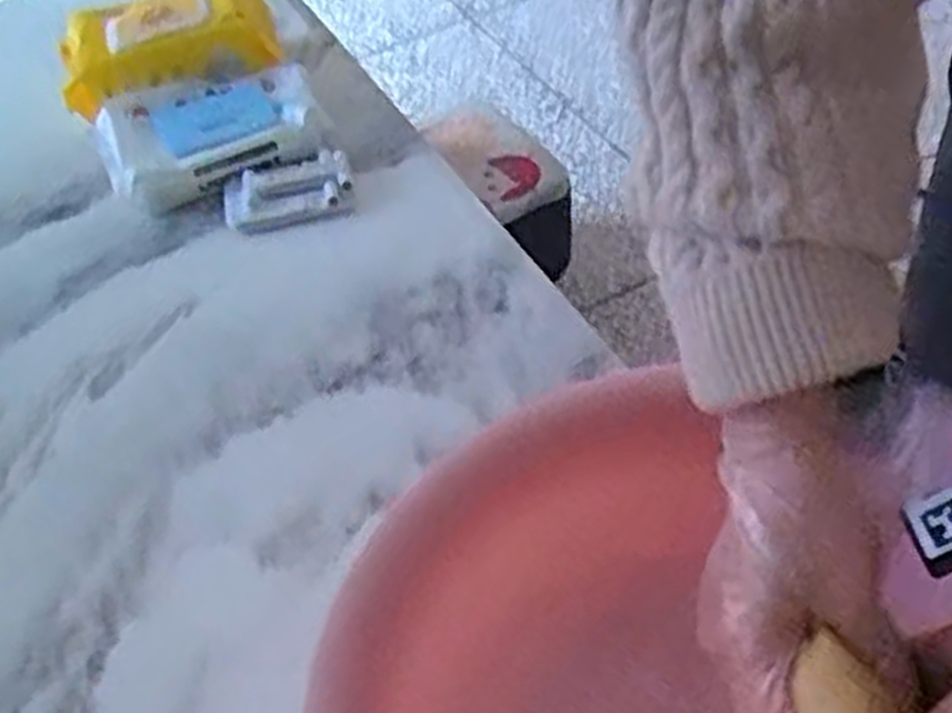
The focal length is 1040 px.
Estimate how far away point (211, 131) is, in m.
0.872
